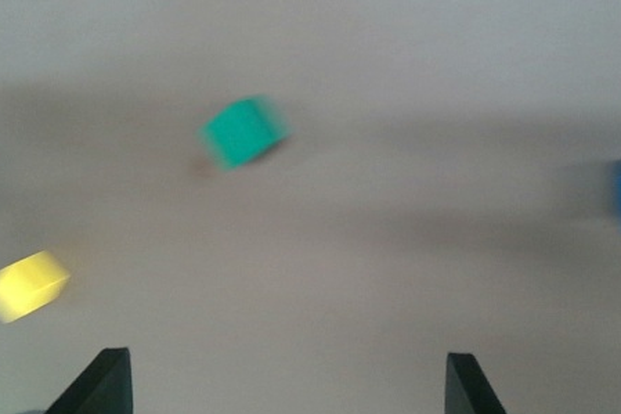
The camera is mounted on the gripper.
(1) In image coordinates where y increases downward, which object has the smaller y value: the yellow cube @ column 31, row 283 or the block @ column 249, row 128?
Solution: the block
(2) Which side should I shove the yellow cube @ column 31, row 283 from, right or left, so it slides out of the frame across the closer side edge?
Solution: right
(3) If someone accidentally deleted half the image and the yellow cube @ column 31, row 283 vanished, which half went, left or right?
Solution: left
